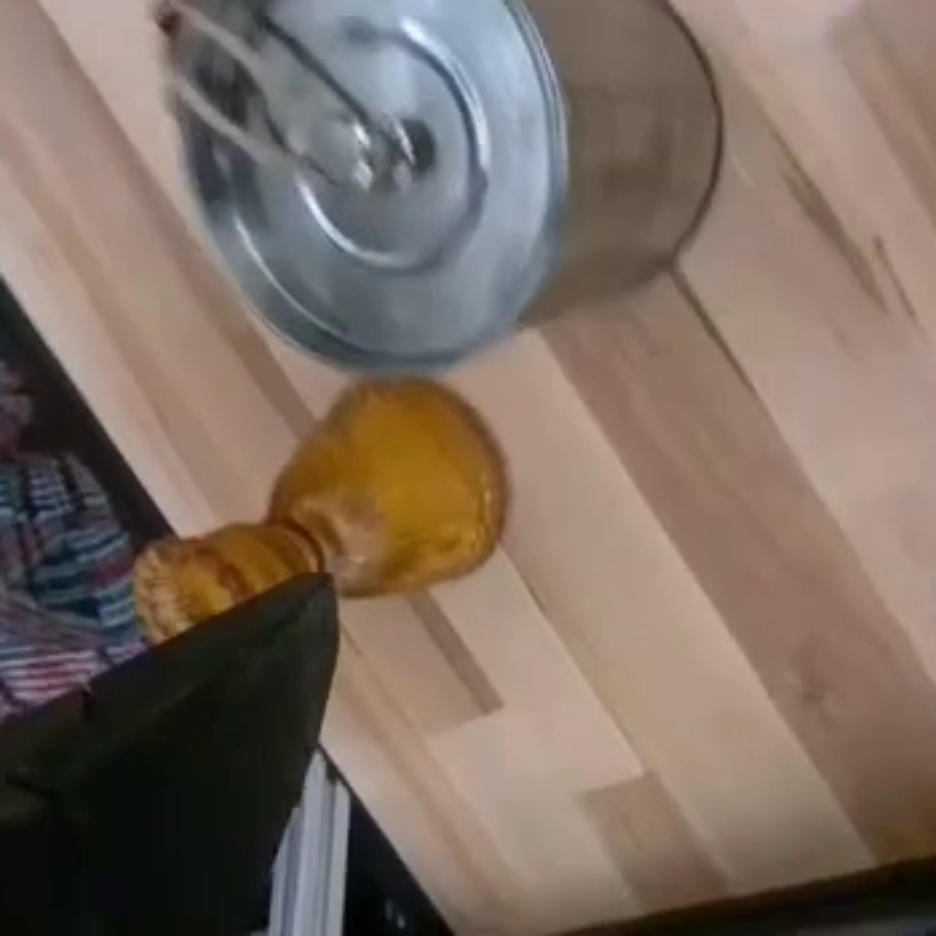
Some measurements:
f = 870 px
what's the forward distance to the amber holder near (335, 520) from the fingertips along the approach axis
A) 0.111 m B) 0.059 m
A)
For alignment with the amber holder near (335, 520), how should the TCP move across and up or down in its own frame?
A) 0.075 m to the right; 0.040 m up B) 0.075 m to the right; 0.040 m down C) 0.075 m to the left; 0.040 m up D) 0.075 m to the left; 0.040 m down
D)
